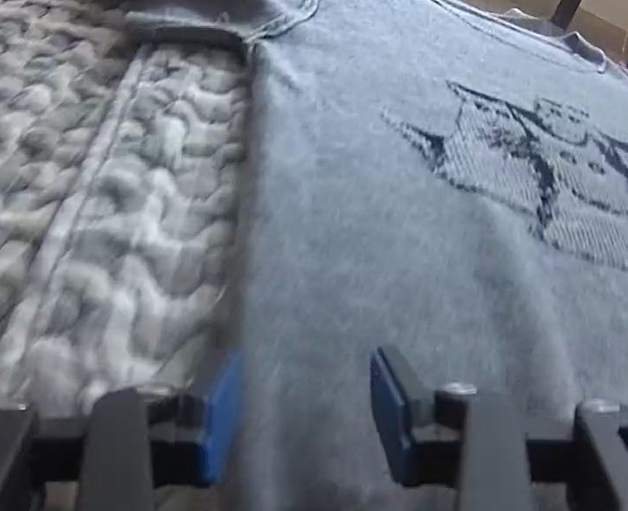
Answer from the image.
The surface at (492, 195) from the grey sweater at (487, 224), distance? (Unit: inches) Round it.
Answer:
1 inch
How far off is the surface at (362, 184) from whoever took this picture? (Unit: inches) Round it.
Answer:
10 inches
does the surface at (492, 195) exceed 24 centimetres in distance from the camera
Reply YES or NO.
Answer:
YES
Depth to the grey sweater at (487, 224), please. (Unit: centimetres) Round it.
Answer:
28 centimetres
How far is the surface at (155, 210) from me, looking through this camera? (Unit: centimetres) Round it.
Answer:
23 centimetres
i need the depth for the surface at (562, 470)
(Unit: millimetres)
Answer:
93 millimetres
